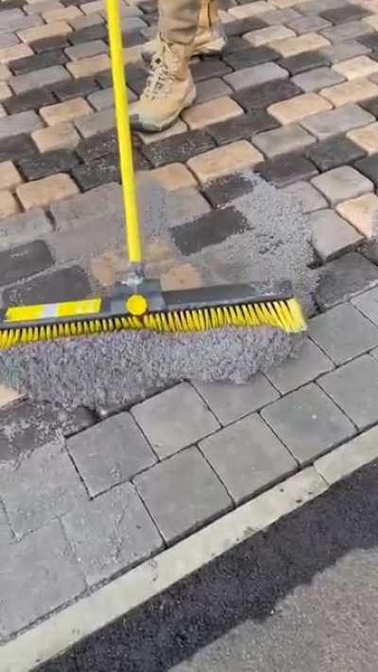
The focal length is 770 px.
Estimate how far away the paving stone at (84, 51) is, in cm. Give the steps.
Endpoints: (66, 55), (107, 45)
Actual size ~ 17.5 cm
Size in pixels = sqrt((107 - 66)**2 + (55 - 45)**2) = 42 px
Depth = focal length * actual size / size in pixels = 770 * 17.5 / 42 = 320.8 cm
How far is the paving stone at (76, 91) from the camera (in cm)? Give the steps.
Endpoints: (53, 93), (98, 85)
Actual size ~ 18.2 cm
Size in pixels = sqrt((98 - 53)**2 + (93 - 85)**2) = 46 px
Depth = focal length * actual size / size in pixels = 770 * 18.2 / 46 = 304.7 cm
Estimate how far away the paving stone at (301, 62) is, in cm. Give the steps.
Endpoints: (283, 68), (325, 56)
Actual size ~ 17.3 cm
Size in pixels = sqrt((325 - 283)**2 + (68 - 56)**2) = 44 px
Depth = focal length * actual size / size in pixels = 770 * 17.3 / 44 = 302.8 cm
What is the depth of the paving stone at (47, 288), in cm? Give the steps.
Endpoints: (1, 301), (89, 279)
Actual size ~ 26.6 cm
Size in pixels = sqrt((89 - 1)**2 + (301 - 279)**2) = 91 px
Depth = focal length * actual size / size in pixels = 770 * 26.6 / 91 = 225.1 cm
